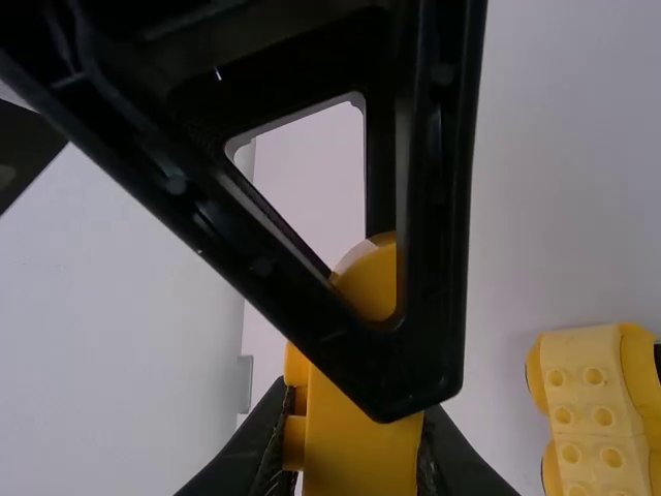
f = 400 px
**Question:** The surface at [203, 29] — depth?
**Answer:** 1.8 inches

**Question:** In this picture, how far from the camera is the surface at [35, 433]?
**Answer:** 14.7 inches

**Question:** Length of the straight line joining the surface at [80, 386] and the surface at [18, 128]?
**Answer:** 15.8 inches

